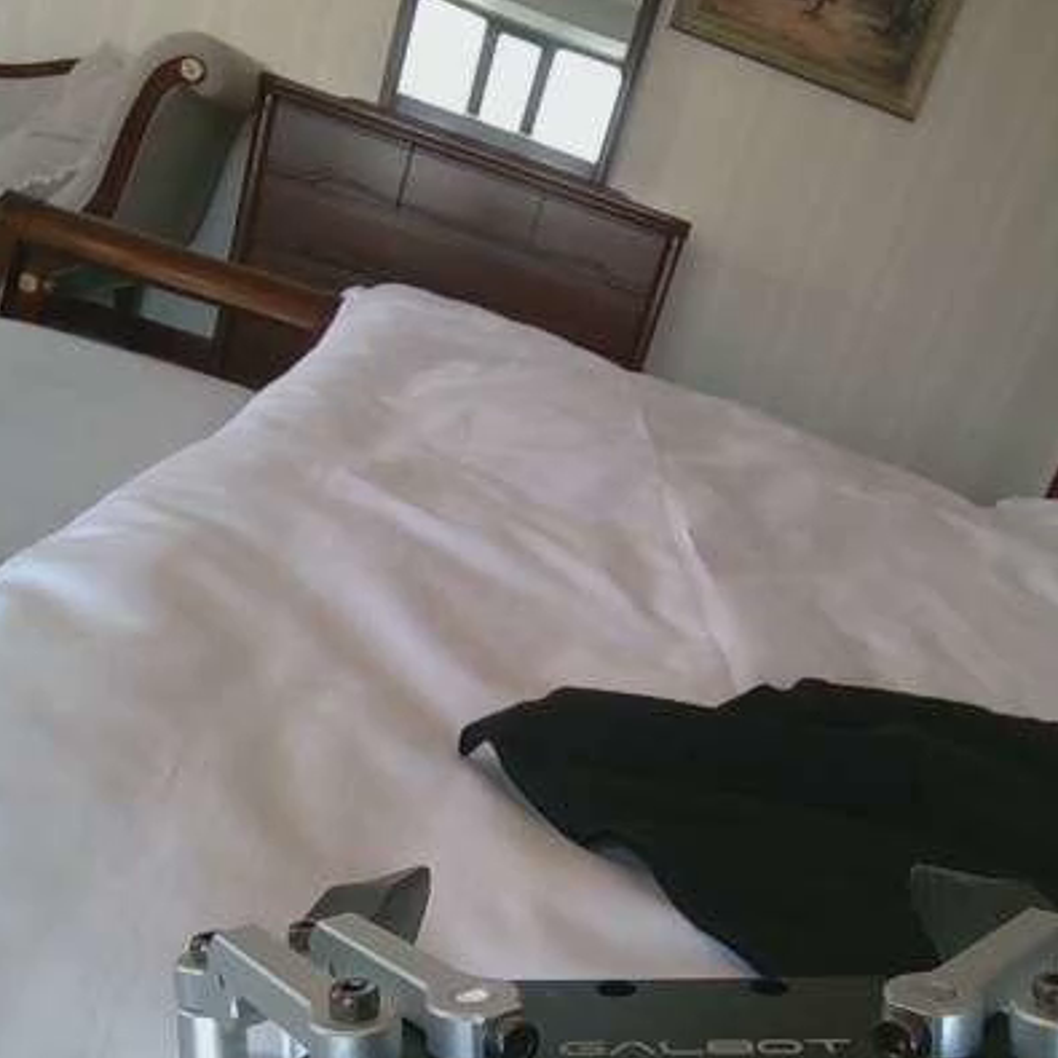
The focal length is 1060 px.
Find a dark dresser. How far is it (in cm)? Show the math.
Location: (357, 196)
Edge pixels: (249, 166), (664, 292)
Apparent span = √((664 - 249)² + (292 - 166)²) = 434 px
Real span ≈ 111.6 cm
Distance from the camera = focal length · real span / apparent span = 1060 · 111.6 / 434 = 272.6 cm
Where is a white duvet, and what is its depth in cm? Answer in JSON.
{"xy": [191, 713], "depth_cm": 30.7}
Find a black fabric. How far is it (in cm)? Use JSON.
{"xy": [780, 812], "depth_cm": 34.4}
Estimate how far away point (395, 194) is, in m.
2.732
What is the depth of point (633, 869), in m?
0.310
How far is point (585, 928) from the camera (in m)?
0.277
